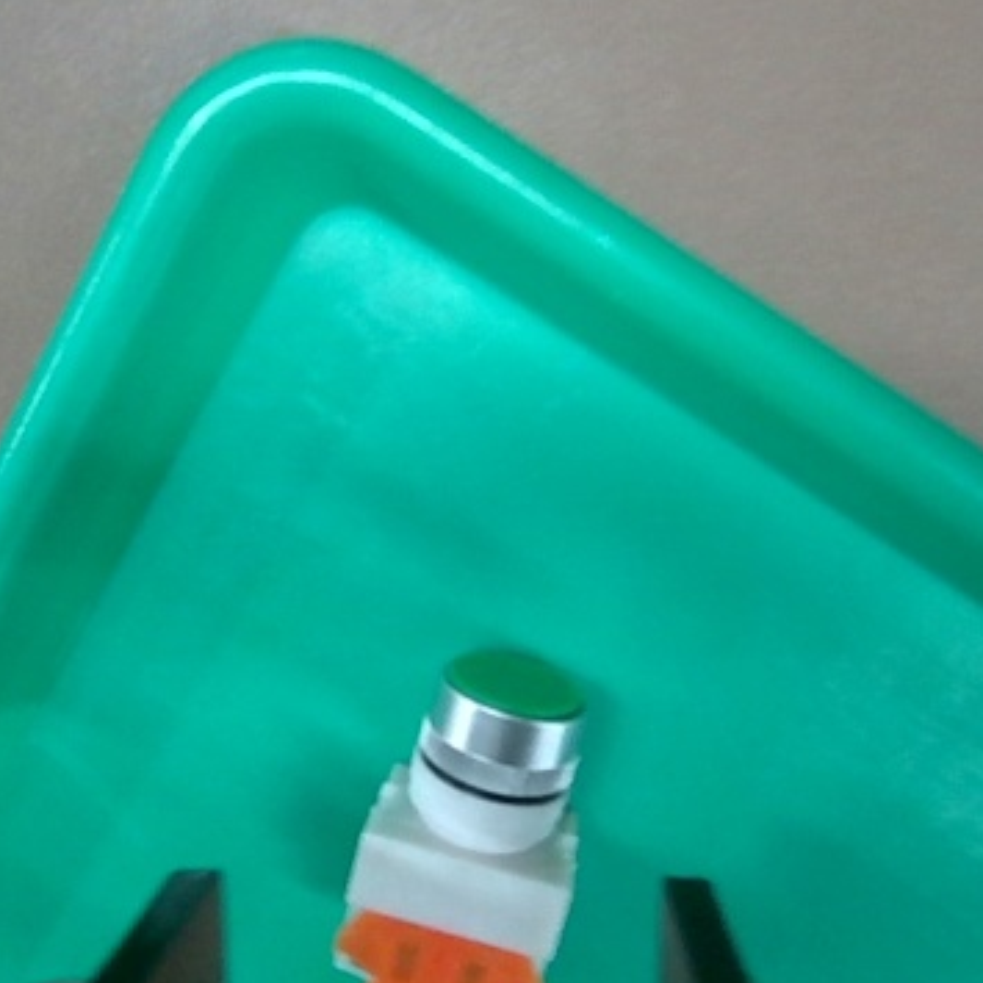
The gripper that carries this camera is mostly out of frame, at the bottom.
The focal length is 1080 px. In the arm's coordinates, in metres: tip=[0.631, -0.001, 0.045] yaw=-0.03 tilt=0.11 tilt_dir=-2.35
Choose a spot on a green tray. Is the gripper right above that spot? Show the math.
Green tray: pixel (377, 408)
Going straight down, the gripper lands at: (457, 899)
Offset right in the picture ~ -0.016 m
Offset up in the picture ~ 0.084 m
Picture right, in the arm's axes = (cos(yaw), sin(yaw)) = (cos(-0.03), sin(-0.03)) = (1.000, -0.030)
Picture up, in the arm's axes = (-sin(yaw), cos(yaw)) = (0.030, 1.000)
Move = offset right * picture right + offset up * picture up = -0.016 * (1.000, -0.030) + 0.084 * (0.030, 1.000) = (-0.013, 0.084) m
Goal = tip + move = (0.631, -0.001) + (-0.013, 0.084) = (0.618, 0.083) m
Distance to move = sqrt((-0.013)**2 + 0.084**2) = 0.085 m
Lined up (within 0.02 m)? 0.085 >= 0.02, so no
